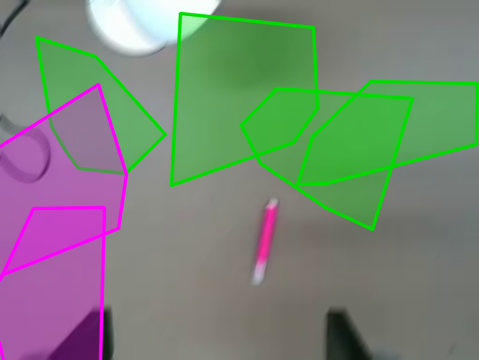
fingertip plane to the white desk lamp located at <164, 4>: 0.145 meters
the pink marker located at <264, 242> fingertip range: 0.427 meters
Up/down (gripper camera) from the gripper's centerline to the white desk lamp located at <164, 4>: up
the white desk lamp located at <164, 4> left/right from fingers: left 0.052 meters
